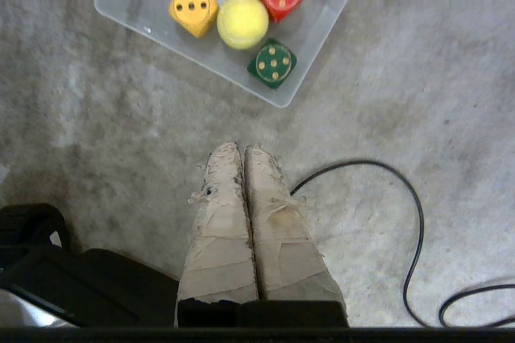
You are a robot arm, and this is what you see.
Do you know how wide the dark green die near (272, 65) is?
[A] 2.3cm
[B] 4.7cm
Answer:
[B] 4.7cm
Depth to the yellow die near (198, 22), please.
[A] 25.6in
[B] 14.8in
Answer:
[B] 14.8in
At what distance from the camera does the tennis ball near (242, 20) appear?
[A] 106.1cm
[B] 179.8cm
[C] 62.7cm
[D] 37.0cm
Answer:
[D] 37.0cm
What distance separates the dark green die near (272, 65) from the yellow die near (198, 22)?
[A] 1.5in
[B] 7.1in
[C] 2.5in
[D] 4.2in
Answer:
[D] 4.2in
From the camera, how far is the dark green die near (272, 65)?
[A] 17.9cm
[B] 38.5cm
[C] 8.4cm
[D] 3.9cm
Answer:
[B] 38.5cm
